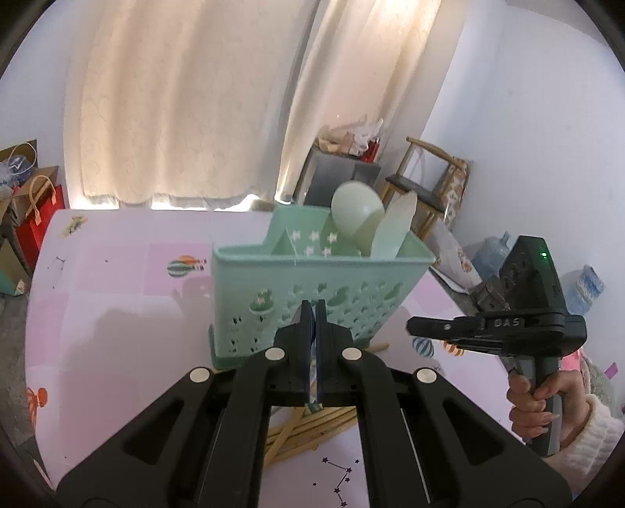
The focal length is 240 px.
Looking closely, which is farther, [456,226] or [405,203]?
[456,226]

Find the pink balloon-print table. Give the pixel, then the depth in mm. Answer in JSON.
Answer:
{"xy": [116, 303], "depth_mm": 201}

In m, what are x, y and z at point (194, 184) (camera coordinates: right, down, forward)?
(-0.674, -0.387, 1.152)

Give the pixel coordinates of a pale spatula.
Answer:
(394, 226)

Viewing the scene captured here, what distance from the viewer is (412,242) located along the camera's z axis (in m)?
0.22

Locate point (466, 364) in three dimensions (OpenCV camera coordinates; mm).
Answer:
(236, 175, 300)

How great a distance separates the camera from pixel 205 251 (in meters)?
0.33

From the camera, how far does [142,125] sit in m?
0.80

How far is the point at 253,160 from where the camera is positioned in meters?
1.26

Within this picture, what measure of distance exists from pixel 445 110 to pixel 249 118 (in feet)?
4.71

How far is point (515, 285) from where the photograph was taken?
6.93 inches

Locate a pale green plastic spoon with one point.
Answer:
(356, 212)

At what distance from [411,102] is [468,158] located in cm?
75.0

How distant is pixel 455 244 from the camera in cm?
164.3

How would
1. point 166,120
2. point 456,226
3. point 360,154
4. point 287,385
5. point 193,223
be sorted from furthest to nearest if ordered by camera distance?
point 456,226 → point 360,154 → point 166,120 → point 193,223 → point 287,385

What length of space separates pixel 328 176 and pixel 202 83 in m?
0.95

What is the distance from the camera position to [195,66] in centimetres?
75.2

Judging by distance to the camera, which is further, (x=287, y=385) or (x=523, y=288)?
(x=523, y=288)

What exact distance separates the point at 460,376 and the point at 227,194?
1374 mm

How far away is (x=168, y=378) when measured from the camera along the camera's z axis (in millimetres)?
171
